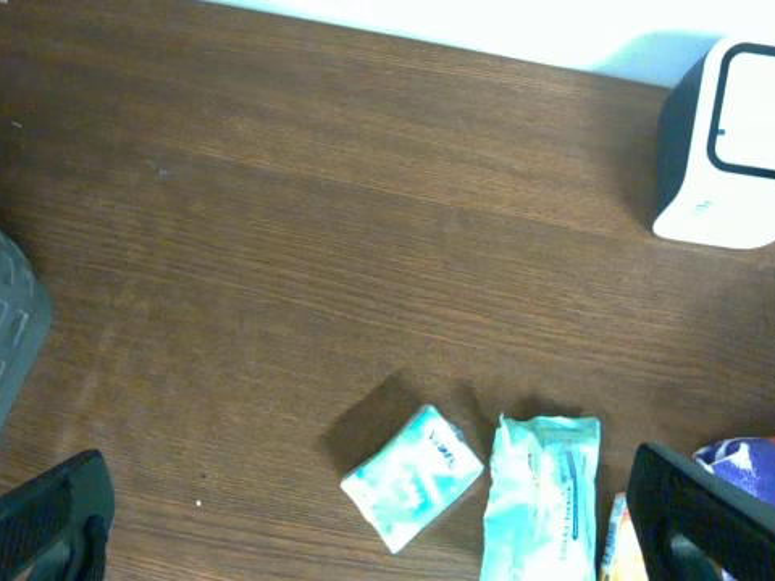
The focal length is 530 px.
In the direction the fingers point, how far is the packet near 540,515 ahead of the jaws (mm)?
Answer: Approx. 144 mm
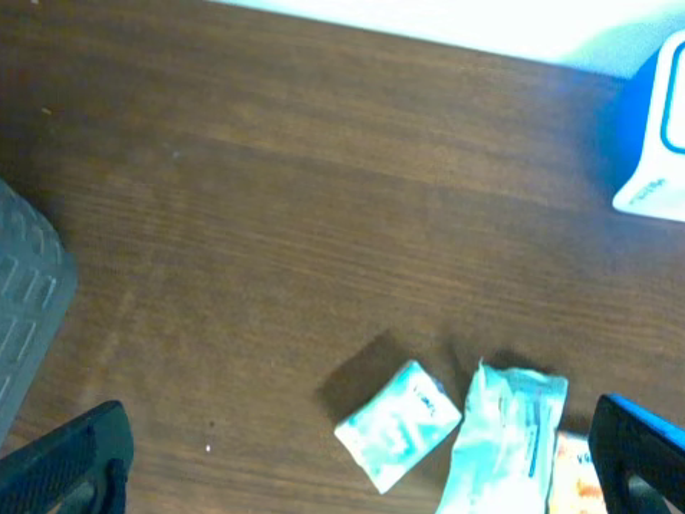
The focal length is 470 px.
In the direction the fingers point, how far is the packet near 399,425 ahead of the jaws (mm)?
Answer: Approx. 164 mm
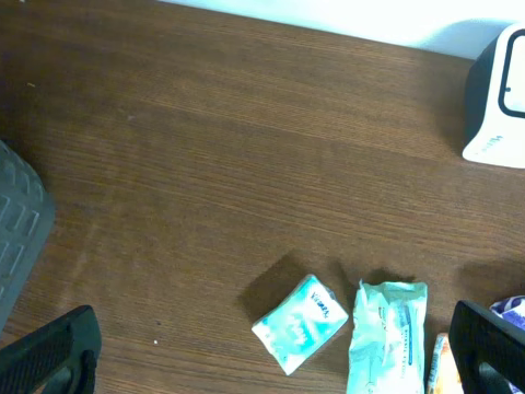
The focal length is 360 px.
In the direction the fingers point, how far is the packet near 296,327 ahead of the jaws (mm)?
Answer: Approx. 162 mm
